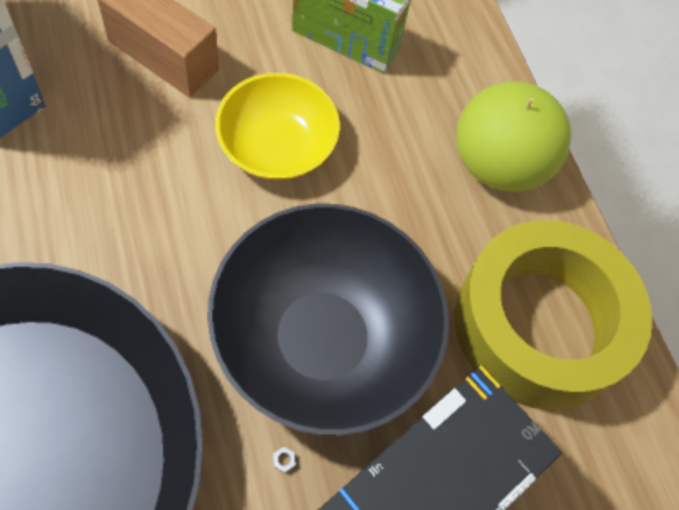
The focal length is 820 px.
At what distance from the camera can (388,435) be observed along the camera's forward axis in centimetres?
55.0

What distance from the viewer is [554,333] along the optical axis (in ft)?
1.93

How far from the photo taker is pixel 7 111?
1.946 feet

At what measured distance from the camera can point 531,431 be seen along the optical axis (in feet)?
1.57

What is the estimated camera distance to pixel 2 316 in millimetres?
545

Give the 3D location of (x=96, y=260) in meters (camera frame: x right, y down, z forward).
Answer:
(-0.173, 0.004, 0.578)

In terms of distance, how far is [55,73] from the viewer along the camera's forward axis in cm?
63.8

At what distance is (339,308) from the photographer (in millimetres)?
576

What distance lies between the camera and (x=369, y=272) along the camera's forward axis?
576 mm

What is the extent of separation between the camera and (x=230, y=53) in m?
0.66
